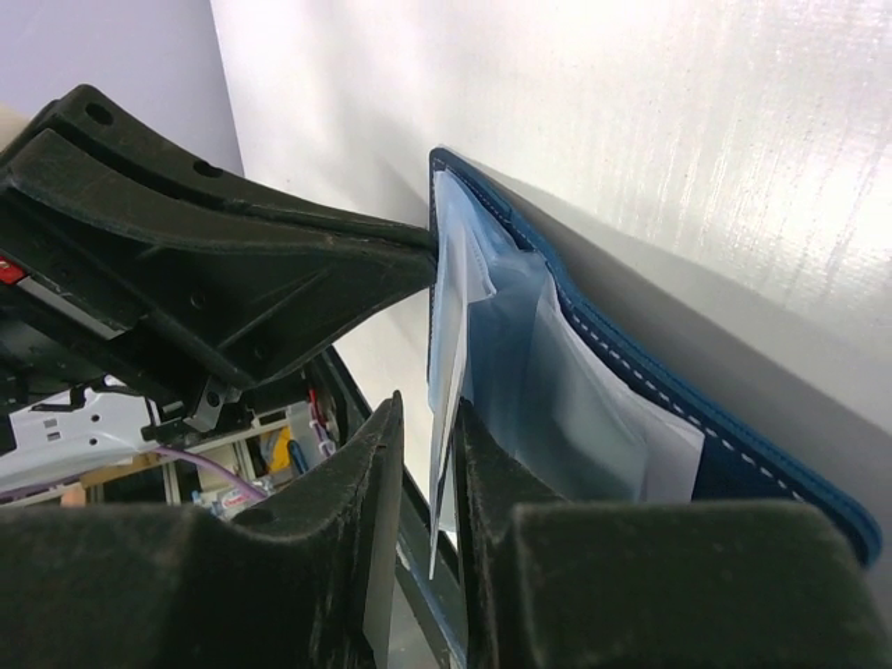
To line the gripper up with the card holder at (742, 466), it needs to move 0.05 m to the right.
